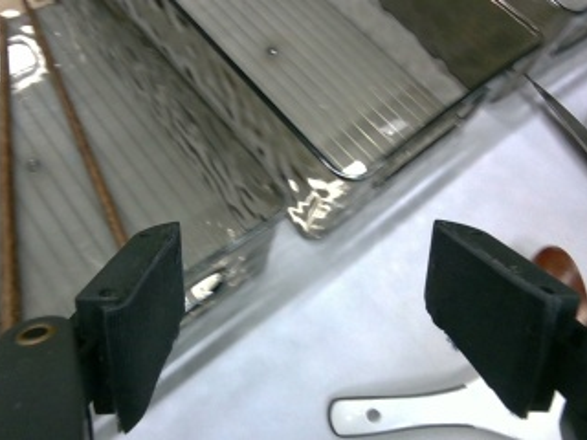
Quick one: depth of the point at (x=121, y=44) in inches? Relative to the camera, the point at (x=121, y=44) sits at a depth of 10.5 inches.
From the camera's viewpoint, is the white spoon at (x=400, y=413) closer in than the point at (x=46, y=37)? yes
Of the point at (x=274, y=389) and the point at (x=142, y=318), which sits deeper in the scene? For the point at (x=274, y=389) versus the point at (x=142, y=318), the deeper object is the point at (x=274, y=389).
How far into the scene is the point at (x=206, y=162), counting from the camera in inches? Along the camera's viewing axis, the point at (x=206, y=162) is 9.5 inches out.
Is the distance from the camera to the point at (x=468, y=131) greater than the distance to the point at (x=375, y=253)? yes
